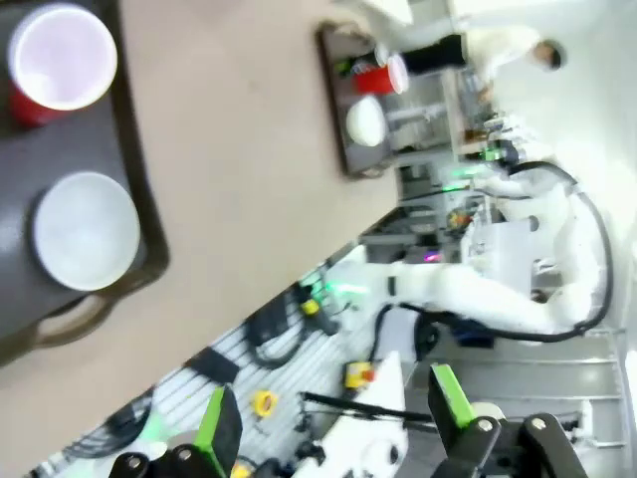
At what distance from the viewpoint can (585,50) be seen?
2543mm

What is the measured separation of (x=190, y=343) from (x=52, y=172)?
287 millimetres

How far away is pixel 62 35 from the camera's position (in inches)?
8.72

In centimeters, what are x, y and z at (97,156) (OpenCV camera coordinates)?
(-24.3, -10.2, 35.2)

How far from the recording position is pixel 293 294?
0.87 m

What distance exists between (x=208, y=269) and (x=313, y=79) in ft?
1.48

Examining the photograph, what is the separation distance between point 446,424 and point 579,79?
4.19 meters

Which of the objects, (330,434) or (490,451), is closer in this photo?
(490,451)

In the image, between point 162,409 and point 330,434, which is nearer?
point 162,409

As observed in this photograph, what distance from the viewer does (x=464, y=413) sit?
9.3cm

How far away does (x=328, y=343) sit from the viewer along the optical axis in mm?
1021

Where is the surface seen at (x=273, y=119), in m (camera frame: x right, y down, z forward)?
(-0.066, -0.224, 0.603)

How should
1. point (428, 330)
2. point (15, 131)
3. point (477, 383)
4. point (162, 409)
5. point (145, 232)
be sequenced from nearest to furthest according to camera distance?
point (15, 131) → point (145, 232) → point (162, 409) → point (428, 330) → point (477, 383)

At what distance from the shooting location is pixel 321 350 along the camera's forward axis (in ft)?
3.25

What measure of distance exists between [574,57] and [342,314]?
3766mm

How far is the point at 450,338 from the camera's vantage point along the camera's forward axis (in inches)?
145.37

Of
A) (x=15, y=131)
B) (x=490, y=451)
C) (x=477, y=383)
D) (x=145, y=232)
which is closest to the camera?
(x=490, y=451)

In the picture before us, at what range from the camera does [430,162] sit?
2.41m

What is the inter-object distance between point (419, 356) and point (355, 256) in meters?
1.75

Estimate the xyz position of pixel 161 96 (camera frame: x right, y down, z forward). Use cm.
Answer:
(-20.0, -20.2, 42.7)

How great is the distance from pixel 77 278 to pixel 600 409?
4349 millimetres

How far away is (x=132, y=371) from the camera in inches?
15.60

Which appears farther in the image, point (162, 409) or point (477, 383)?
point (477, 383)
